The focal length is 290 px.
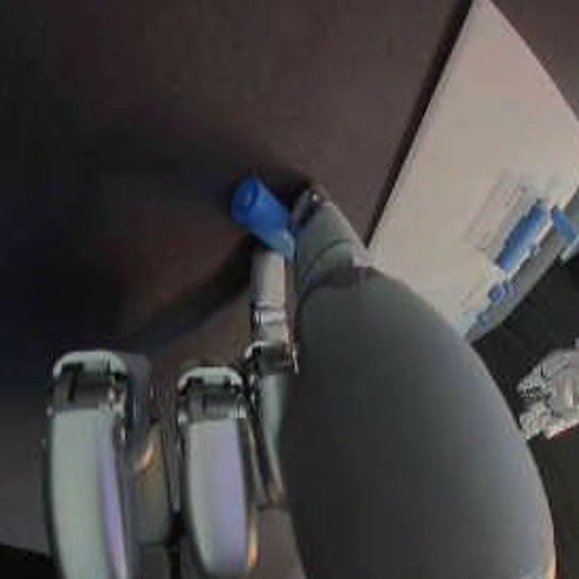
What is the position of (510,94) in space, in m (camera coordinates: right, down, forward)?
(0.118, -0.093, 0.116)

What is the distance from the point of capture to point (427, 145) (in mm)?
122

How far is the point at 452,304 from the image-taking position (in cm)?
29.6

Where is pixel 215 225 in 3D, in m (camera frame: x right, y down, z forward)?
(-0.029, -0.020, 0.110)

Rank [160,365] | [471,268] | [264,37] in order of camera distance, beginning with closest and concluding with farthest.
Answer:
1. [264,37]
2. [160,365]
3. [471,268]

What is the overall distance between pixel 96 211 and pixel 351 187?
10.3 cm

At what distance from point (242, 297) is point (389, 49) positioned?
10.9 centimetres

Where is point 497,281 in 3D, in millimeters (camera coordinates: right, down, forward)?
(285, -16, 326)

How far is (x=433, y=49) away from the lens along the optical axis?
0.092 meters

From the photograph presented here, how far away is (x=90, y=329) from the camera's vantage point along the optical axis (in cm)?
11.1

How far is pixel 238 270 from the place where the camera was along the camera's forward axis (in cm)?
13.1

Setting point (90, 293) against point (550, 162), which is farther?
point (550, 162)

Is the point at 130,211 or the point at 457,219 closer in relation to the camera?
the point at 130,211

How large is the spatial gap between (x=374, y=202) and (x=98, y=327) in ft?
0.456

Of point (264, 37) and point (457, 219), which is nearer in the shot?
point (264, 37)

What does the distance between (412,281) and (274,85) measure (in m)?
0.165

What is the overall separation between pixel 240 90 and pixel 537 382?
0.502 meters

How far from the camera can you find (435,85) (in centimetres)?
10.3

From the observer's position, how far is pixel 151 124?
0.077m

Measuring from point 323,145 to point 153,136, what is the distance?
61 mm

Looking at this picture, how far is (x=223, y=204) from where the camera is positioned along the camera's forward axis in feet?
0.348

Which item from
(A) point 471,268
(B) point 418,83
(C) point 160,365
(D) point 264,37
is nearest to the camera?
(D) point 264,37

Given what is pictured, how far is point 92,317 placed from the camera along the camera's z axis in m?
0.108
